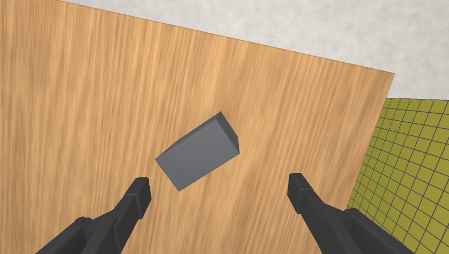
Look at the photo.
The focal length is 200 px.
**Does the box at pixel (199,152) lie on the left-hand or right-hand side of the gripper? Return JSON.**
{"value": "left"}

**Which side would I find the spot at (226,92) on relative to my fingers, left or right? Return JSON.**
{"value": "right"}

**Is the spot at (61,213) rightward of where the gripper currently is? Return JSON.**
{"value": false}

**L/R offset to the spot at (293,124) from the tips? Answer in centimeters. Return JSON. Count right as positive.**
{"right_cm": 11.7}

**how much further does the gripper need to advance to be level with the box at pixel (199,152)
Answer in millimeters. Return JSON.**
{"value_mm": 75}

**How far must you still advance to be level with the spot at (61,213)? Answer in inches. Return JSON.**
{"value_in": 6.4}

